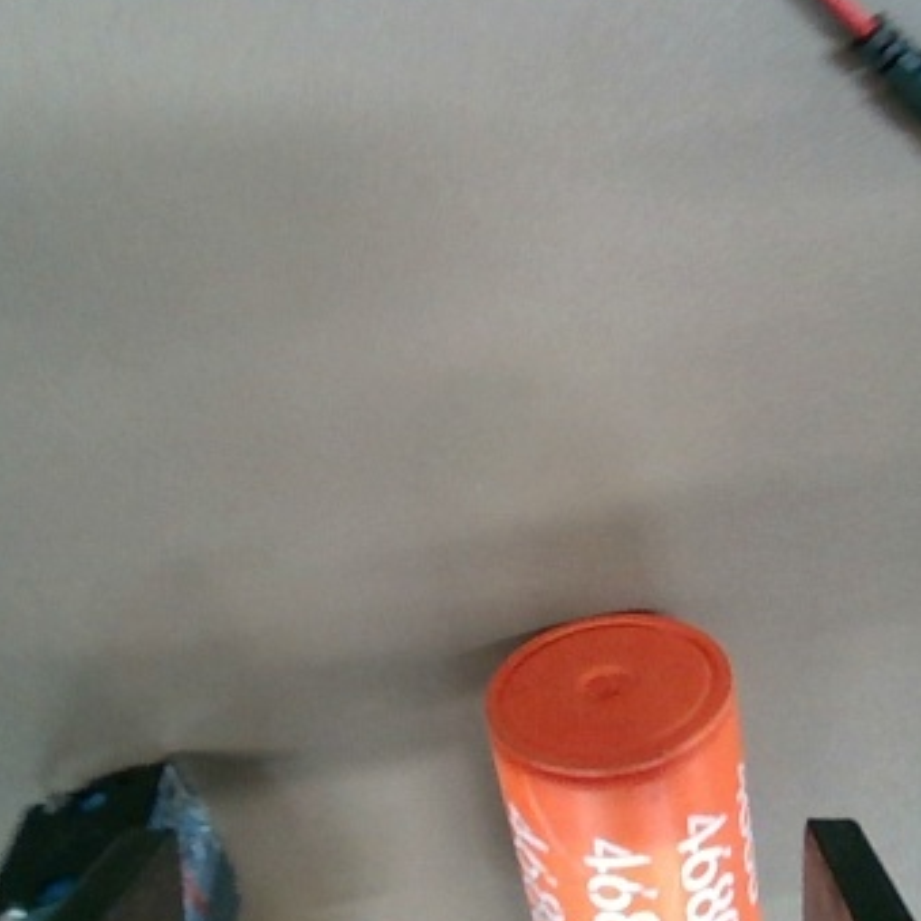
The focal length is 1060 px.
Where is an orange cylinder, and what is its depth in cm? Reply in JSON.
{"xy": [615, 710], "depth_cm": 18.8}
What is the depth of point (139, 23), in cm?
15.8
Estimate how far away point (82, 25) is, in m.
0.157
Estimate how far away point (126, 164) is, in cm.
16.5
